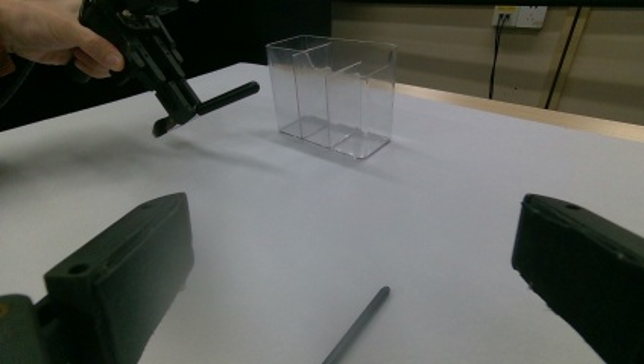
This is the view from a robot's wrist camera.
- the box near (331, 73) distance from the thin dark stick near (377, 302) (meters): 0.203
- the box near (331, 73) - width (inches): 5.1
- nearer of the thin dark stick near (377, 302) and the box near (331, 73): thin dark stick
